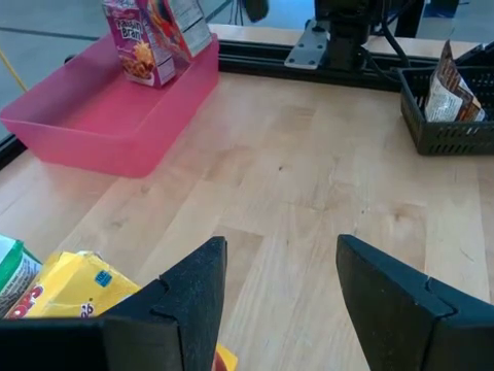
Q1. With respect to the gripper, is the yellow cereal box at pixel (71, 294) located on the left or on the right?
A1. left

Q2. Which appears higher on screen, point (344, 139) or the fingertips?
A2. point (344, 139)

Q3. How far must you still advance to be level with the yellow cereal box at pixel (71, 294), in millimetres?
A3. 39

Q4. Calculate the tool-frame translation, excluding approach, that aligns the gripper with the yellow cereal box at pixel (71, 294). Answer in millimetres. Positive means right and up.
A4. (-98, -49)

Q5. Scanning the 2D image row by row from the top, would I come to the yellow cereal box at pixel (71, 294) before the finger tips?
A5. no

